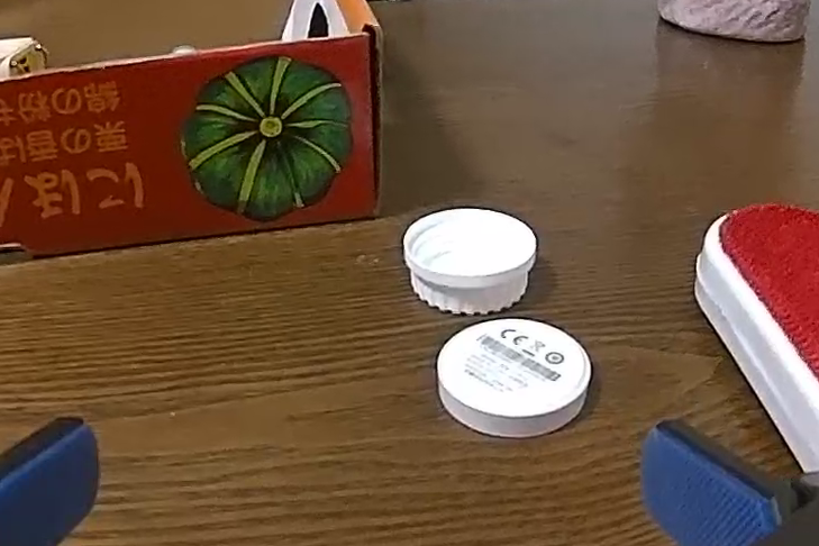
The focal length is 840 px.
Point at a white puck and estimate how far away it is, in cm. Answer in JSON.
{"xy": [511, 379], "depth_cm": 21.2}
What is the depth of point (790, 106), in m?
0.403
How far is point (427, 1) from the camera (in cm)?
59.4
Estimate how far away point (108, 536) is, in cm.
18.1
